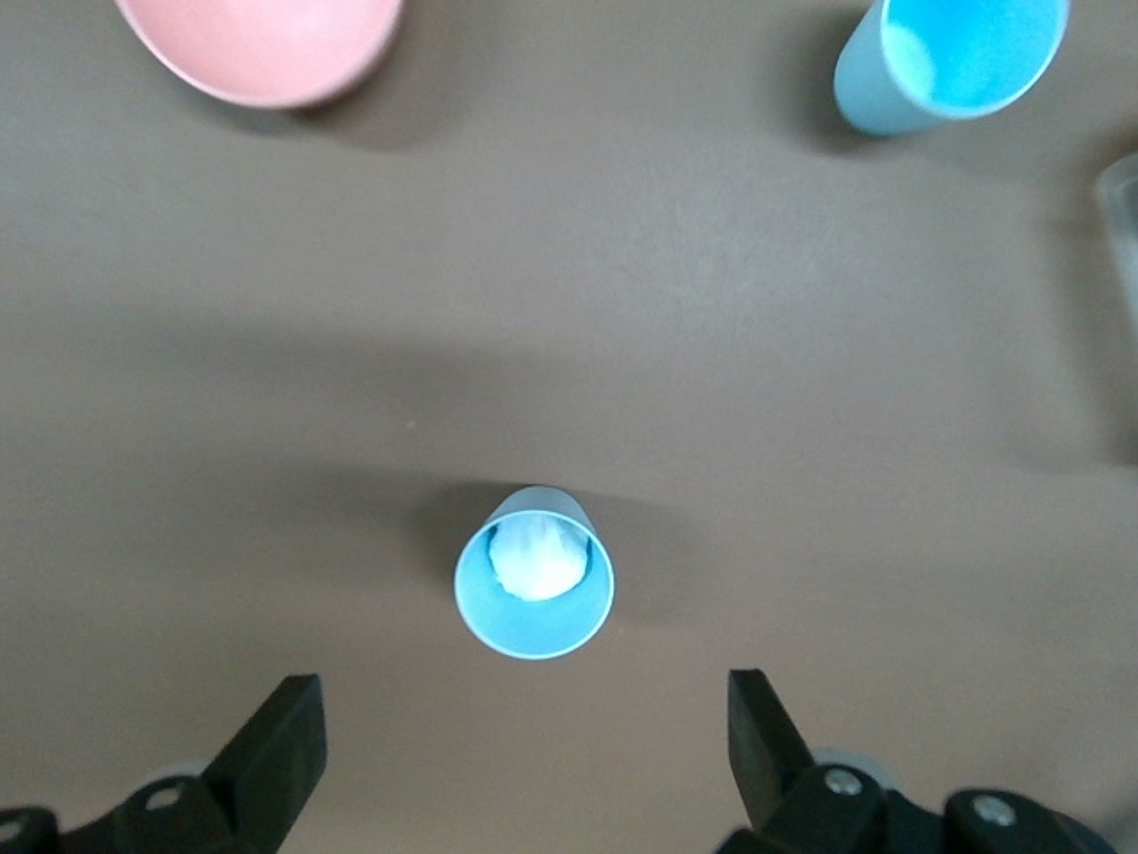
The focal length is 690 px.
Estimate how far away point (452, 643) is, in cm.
42.2
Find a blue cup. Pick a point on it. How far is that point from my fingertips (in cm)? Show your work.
Where the fingertips would meet: at (528, 680), depth ≈ 16.4 cm
Blue cup: at (921, 63), depth ≈ 35.4 cm
Forward = object depth − fingertip depth = 35.4 − 16.4 = 19.0 cm
Right of the fingertips ≈ 19.2 cm
Down from the fingertips ≈ -25.0 cm
Total distance = √(forward² + right² + down²) = √(19.0² + 19.2² + (-25.0)²) = 36.8 cm
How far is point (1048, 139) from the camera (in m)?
0.365
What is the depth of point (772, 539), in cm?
40.8
